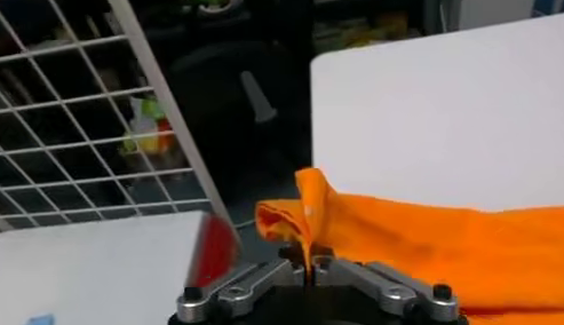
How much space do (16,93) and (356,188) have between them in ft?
5.84

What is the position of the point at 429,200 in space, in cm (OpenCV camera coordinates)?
(14.1, 3.7, 35.8)

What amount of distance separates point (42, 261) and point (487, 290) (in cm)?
45.4

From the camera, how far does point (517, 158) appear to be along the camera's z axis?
37.0cm

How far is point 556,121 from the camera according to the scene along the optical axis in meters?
0.39

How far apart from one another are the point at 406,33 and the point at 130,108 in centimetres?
140.1

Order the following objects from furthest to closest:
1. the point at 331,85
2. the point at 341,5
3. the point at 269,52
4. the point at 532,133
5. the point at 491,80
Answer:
the point at 341,5, the point at 269,52, the point at 331,85, the point at 491,80, the point at 532,133

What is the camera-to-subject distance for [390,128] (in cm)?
44.1

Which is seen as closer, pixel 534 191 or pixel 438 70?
pixel 534 191

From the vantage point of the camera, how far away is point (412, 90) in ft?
1.58

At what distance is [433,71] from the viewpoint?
19.70 inches

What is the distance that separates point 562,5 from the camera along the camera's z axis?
151.1cm

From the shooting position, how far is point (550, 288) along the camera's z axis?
0.26m

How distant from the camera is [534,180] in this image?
13.70 inches

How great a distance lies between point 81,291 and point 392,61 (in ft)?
1.59

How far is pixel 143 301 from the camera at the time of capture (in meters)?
0.36

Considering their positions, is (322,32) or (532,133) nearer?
(532,133)

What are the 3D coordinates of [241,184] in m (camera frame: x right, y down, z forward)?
(-0.157, 0.087, 1.478)

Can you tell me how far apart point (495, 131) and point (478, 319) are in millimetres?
216

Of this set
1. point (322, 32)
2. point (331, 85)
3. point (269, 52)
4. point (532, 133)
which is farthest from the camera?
point (322, 32)

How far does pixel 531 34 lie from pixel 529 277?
390 mm

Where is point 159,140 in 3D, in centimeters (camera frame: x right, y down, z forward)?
(-50.9, -9.3, 156.4)
